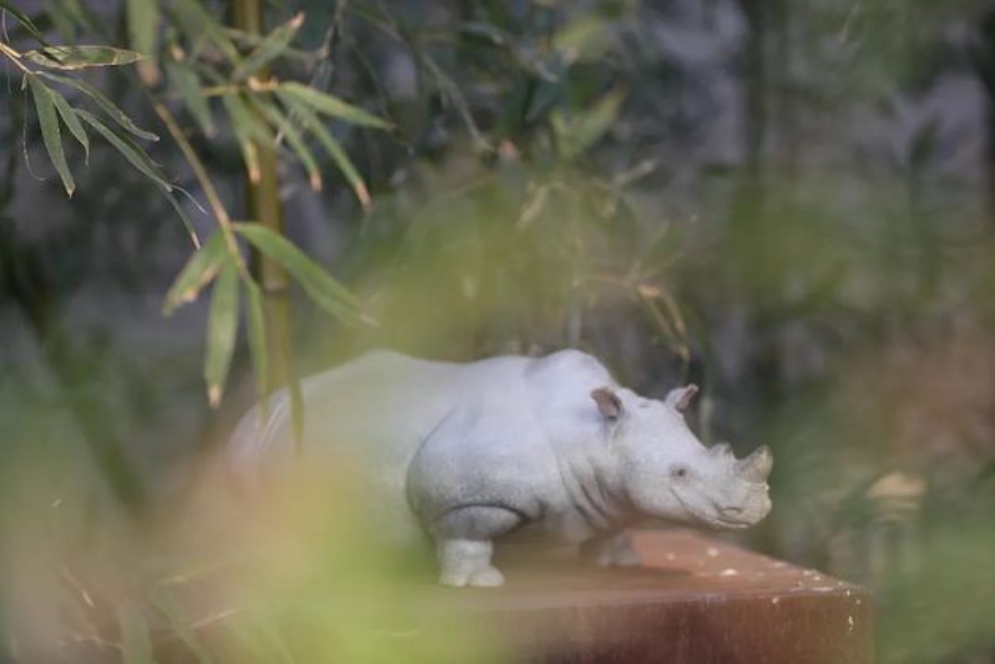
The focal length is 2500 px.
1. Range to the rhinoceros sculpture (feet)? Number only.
6.5
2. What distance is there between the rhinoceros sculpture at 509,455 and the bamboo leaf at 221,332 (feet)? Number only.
0.9
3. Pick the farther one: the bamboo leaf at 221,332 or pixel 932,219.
pixel 932,219
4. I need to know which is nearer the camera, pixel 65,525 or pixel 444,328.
pixel 65,525
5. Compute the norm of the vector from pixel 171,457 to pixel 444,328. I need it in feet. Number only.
1.3
